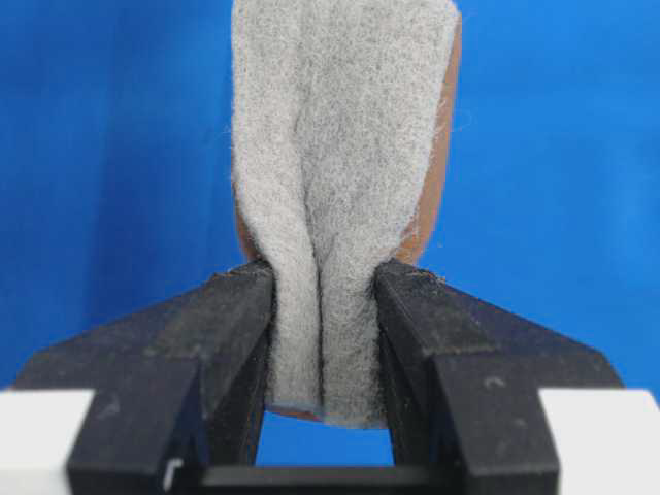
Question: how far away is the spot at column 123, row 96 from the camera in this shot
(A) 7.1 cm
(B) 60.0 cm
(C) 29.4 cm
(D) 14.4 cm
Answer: C

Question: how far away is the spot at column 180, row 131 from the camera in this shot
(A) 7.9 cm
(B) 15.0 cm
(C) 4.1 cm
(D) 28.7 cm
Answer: D

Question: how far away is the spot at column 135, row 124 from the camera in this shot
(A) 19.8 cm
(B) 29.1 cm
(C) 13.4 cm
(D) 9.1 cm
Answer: B

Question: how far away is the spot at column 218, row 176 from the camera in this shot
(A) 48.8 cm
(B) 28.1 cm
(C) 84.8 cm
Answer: B

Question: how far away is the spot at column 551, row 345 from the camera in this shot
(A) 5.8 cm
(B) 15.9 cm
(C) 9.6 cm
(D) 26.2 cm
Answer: C

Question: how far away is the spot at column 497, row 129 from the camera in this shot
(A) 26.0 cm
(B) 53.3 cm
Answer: A

